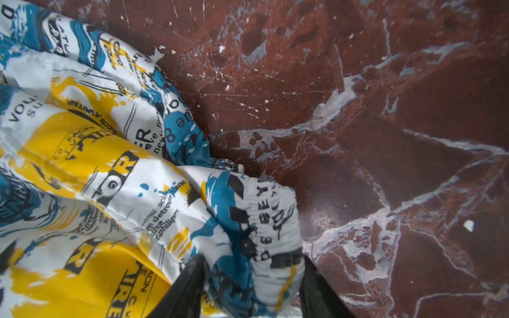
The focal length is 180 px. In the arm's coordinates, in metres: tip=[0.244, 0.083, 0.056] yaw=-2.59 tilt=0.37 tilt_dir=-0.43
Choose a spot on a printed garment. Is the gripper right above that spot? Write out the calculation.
Printed garment: pixel (67, 161)
Where the gripper would land: (259, 217)
Error right in the image ≈ -0.107 m
Error up in the image ≈ 0.047 m
Image right, in the arm's axes = (cos(yaw), sin(yaw)) = (cos(-2.59), sin(-2.59)) = (-0.852, -0.524)
Image up, in the arm's axes = (-sin(yaw), cos(yaw)) = (0.524, -0.852)
Move = error right * image right + error up * image up = -0.107 * (-0.852, -0.524) + 0.047 * (0.524, -0.852) = (0.116, 0.016) m
New position = tip + move = (0.244, 0.083) + (0.116, 0.016) = (0.360, 0.099) m
Distance to move = sqrt(0.116^2 + 0.016^2) = 0.117 m
Lined up (within 0.02 m)? 0.117 >= 0.02, so no
